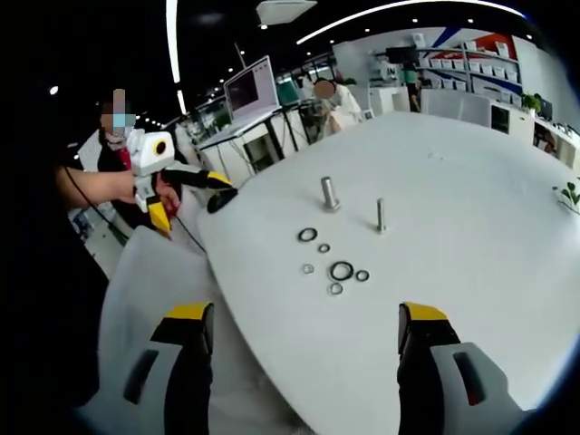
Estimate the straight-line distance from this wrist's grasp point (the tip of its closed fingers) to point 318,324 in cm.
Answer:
10.0

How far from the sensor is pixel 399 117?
79.5 cm

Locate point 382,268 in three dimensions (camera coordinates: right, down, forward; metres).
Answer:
(0.115, 0.063, 0.233)

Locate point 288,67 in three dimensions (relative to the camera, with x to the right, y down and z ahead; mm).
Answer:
(-182, -3493, 3337)

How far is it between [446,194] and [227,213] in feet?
1.683

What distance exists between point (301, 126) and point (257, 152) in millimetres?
951

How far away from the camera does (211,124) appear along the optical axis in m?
3.463

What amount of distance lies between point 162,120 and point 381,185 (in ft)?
17.167

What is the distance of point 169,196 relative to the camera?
0.297m

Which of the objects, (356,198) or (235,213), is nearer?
(356,198)

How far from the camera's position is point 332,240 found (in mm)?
303

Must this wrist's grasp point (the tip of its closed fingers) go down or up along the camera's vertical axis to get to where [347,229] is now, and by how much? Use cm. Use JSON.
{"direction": "up", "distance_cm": 4.8}

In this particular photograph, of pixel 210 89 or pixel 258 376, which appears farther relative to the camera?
pixel 210 89

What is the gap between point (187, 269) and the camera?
306mm

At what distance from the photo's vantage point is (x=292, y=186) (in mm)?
489

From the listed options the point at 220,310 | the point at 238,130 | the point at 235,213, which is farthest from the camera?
the point at 238,130

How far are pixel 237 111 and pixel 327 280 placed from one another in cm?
88.9

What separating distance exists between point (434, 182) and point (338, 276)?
29.9cm

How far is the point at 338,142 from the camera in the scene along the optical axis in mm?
663

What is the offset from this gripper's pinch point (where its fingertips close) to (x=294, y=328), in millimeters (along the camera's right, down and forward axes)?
(-7, 67, 81)

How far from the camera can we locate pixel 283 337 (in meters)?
0.200

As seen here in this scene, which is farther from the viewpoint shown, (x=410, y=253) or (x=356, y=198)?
(x=356, y=198)

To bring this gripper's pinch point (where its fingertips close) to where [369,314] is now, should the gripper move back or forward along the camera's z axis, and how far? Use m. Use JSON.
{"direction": "forward", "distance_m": 0.067}

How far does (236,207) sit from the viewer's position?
0.497m

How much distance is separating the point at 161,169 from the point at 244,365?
1.104 ft

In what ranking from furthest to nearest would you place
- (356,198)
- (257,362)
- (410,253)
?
(356,198)
(410,253)
(257,362)

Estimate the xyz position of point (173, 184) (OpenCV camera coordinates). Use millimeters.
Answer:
(-228, -69, 300)
